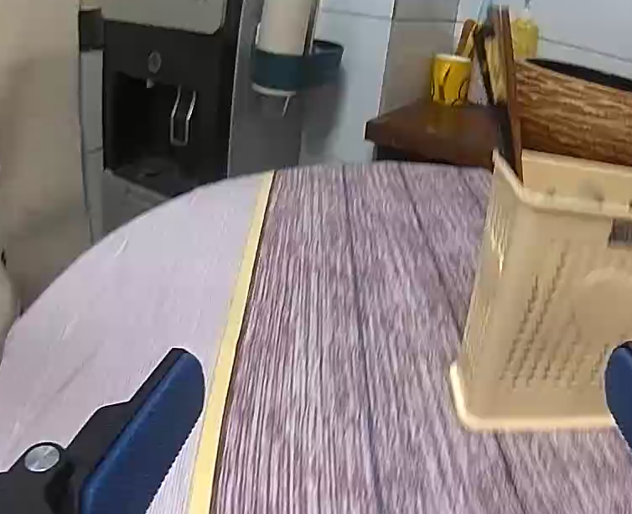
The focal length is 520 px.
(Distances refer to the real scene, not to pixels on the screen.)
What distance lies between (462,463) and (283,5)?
68.6cm

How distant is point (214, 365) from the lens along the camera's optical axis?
0.33 metres

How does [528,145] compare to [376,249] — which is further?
[528,145]

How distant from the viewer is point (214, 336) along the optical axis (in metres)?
0.35

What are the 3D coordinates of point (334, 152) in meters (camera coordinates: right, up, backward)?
(0.036, 0.211, -1.026)

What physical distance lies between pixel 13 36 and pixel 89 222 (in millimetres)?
421

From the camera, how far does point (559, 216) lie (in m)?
0.21

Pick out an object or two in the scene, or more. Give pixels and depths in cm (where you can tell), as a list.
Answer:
- cream perforated utensil holder [580, 305]: 23.7 cm
- water dispenser [186, 62]
- purple striped cloth [404, 481]: 25.6 cm

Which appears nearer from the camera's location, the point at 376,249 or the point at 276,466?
the point at 276,466

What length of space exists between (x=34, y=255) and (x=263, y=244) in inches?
26.51

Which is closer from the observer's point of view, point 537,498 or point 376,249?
point 537,498

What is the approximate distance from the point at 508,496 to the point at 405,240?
11.32 inches

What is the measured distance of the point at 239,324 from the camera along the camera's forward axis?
36.6 centimetres

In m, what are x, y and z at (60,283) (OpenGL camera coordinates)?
(-0.207, -0.026, -0.379)

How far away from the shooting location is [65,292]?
0.37m

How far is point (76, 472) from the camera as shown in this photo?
0.07 metres

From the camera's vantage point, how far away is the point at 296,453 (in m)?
0.27

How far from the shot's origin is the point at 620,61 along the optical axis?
3.218ft
